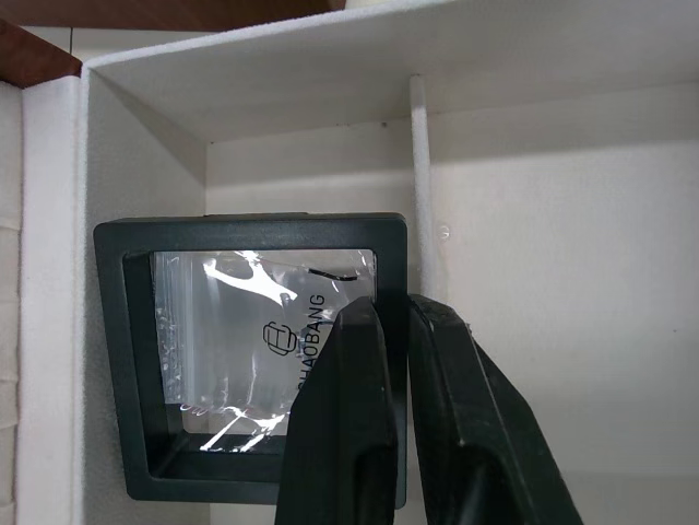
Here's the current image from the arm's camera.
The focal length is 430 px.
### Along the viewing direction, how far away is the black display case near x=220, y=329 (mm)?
~103 mm

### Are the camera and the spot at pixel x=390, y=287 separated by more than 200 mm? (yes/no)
no

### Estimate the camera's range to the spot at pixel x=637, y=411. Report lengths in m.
~0.119 m

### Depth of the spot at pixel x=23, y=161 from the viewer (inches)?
~4.4 in

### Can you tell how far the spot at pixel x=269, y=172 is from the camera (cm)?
~14.4 cm

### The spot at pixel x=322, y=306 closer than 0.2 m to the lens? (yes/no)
yes

